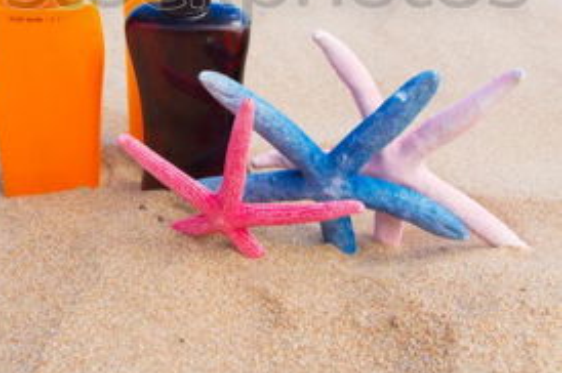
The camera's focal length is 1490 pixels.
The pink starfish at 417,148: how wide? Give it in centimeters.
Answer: About 17.4 cm
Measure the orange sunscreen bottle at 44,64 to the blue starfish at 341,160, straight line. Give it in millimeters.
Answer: About 194 mm
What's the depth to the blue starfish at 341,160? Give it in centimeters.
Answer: About 86.6 cm
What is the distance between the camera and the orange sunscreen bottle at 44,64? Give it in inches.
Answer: About 36.1 in
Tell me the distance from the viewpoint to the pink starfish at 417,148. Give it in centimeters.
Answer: About 87.1 cm
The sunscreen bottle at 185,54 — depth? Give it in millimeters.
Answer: About 912 mm
